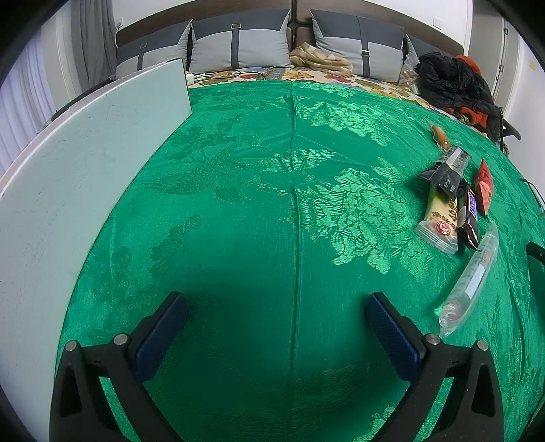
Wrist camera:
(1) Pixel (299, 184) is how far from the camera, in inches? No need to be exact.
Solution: 7 inches or so.
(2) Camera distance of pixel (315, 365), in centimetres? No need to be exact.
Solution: It's 10 centimetres away.
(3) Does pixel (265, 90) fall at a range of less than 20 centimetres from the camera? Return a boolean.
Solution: False
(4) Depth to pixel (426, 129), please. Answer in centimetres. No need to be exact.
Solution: Its depth is about 29 centimetres.
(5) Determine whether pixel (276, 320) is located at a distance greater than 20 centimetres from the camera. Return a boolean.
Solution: False
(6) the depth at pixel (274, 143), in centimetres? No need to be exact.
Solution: Approximately 22 centimetres.
